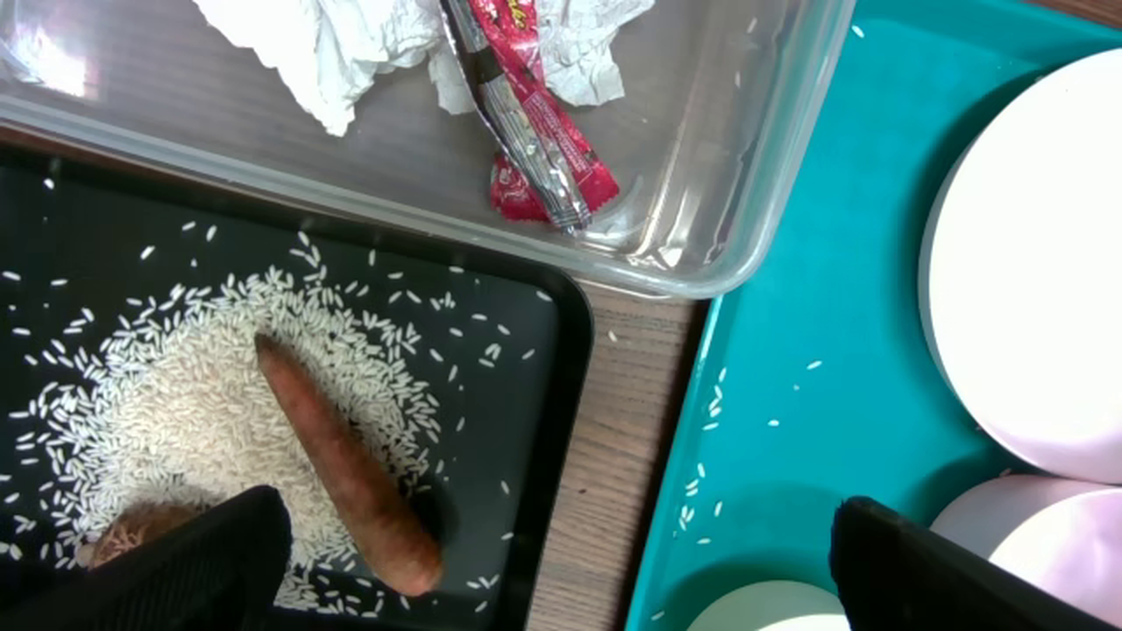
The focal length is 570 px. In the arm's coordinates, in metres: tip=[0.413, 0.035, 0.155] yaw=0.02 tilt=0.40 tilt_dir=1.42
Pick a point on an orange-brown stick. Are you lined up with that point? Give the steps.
Orange-brown stick: pixel (395, 544)
Where the gripper would land: (535, 369)
Offset right in the image ~ -0.057 m
Offset up in the image ~ -0.067 m
Image right, in the arm's axes = (cos(yaw), sin(yaw)) = (cos(0.02), sin(0.02)) = (1.000, 0.020)
Image up, in the arm's axes = (-sin(yaw), cos(yaw)) = (-0.020, 1.000)
Move = offset right * image right + offset up * image up = -0.057 * (1.000, 0.020) + (-0.067) * (-0.020, 1.000) = (-0.056, -0.068) m
New position = tip + move = (0.413, 0.035) + (-0.056, -0.068) = (0.357, -0.033) m
Length of the move = sqrt((-0.056)**2 + (-0.068)**2) = 0.088 m
Lined up (within 0.02 m)? 0.088 >= 0.02, so no
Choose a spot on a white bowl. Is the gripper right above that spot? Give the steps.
White bowl: pixel (1035, 523)
Where the gripper would land: (535, 369)
Offset right in the image ~ 0.202 m
Offset up in the image ~ -0.057 m
Image right, in the arm's axes = (cos(yaw), sin(yaw)) = (cos(0.02), sin(0.02)) = (1.000, 0.020)
Image up, in the arm's axes = (-sin(yaw), cos(yaw)) = (-0.020, 1.000)
Move = offset right * image right + offset up * image up = 0.202 * (1.000, 0.020) + (-0.057) * (-0.020, 1.000) = (0.203, -0.053) m
New position = tip + move = (0.413, 0.035) + (0.203, -0.053) = (0.616, -0.018) m
Length of the move = sqrt(0.203**2 + (-0.053)**2) = 0.210 m
Lined up (within 0.02 m)? 0.210 >= 0.02, so no
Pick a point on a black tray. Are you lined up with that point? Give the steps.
Black tray: pixel (88, 218)
Where the gripper would land: (535, 369)
Offset right in the image ~ -0.187 m
Offset up in the image ~ 0.064 m
Image right, in the arm's axes = (cos(yaw), sin(yaw)) = (cos(0.02), sin(0.02)) = (1.000, 0.020)
Image up, in the arm's axes = (-sin(yaw), cos(yaw)) = (-0.020, 1.000)
Move = offset right * image right + offset up * image up = -0.187 * (1.000, 0.020) + 0.064 * (-0.020, 1.000) = (-0.188, 0.060) m
New position = tip + move = (0.413, 0.035) + (-0.188, 0.060) = (0.225, 0.095) m
Length of the move = sqrt((-0.188)**2 + 0.060**2) = 0.197 m
Lined up (within 0.02 m)? 0.197 >= 0.02, so no
